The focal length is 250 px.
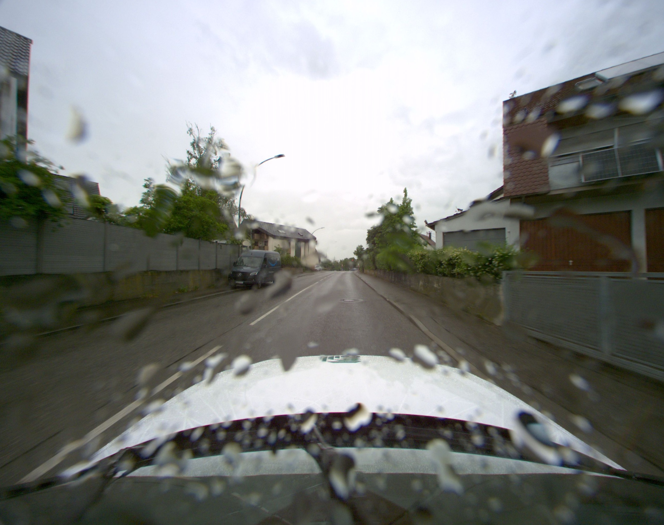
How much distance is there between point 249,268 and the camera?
52.4ft

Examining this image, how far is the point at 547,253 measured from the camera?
10.6 m

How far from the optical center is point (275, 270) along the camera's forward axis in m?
19.5

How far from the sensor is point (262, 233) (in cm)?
5685

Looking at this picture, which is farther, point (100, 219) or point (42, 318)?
point (100, 219)

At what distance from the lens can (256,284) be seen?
15.9 metres

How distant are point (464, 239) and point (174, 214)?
1524cm

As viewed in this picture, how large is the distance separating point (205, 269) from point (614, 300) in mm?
16796

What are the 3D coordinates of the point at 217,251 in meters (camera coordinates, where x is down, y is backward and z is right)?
(-0.63, -16.85, -8.08)

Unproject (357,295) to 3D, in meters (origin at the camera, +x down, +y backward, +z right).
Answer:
(1.59, -11.47, 0.98)

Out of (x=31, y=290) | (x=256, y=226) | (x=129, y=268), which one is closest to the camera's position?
(x=31, y=290)

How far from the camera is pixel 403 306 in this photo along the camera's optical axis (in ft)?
25.5

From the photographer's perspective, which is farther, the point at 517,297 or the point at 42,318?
the point at 42,318

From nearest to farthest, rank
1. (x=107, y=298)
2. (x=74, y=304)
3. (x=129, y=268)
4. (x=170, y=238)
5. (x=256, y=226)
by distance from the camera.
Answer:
(x=74, y=304) → (x=107, y=298) → (x=129, y=268) → (x=170, y=238) → (x=256, y=226)

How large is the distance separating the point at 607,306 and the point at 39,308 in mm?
12554

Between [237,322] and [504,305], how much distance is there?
651 centimetres

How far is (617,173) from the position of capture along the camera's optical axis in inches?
320

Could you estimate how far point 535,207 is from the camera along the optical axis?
10769 millimetres

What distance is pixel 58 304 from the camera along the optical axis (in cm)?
742

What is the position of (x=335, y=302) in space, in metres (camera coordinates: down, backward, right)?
(1.57, -9.54, -0.05)

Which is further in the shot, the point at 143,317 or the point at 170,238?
the point at 170,238

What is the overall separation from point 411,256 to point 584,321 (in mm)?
9137

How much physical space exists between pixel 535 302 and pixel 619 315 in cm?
143
